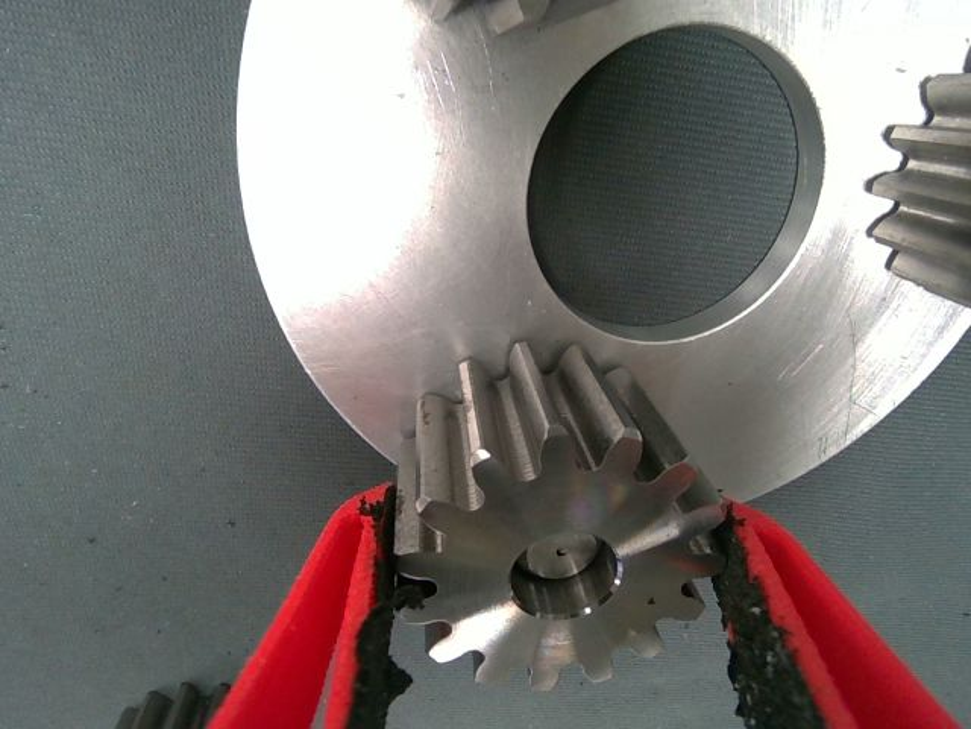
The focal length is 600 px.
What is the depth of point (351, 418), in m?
0.100
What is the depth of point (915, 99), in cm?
9.2
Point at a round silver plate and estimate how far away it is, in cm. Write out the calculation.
Position in the image: (396, 274)
Endpoints: (252, 249), (886, 249)
Size in the image = 886 - 252 = 634 px
Physical size: about 10.6 cm
Distance from the camera = focal length * physical size / size in the image = 600 * 10.6 / 634 = 10.0 cm
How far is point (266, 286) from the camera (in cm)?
9.1
